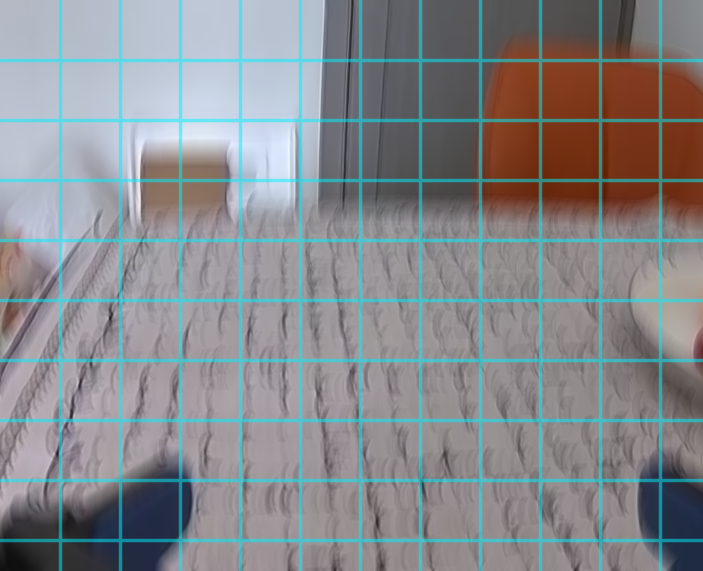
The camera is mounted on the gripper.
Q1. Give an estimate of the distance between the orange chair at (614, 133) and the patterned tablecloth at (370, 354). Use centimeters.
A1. 72.0 centimeters.

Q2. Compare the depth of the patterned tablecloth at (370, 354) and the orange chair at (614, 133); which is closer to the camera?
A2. The patterned tablecloth.

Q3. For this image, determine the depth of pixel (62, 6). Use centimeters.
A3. 163.5 centimeters.

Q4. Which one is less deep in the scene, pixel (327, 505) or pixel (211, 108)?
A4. Pixel (327, 505).

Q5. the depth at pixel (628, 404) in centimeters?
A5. 40.4 centimeters.

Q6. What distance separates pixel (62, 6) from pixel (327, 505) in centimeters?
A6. 175.8 centimeters.

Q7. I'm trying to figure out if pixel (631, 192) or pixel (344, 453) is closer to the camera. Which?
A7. Pixel (344, 453).

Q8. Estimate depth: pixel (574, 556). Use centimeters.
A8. 29.2 centimeters.

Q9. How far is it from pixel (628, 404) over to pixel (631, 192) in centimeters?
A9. 67.9 centimeters.

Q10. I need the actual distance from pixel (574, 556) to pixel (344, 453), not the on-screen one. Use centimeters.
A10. 13.6 centimeters.

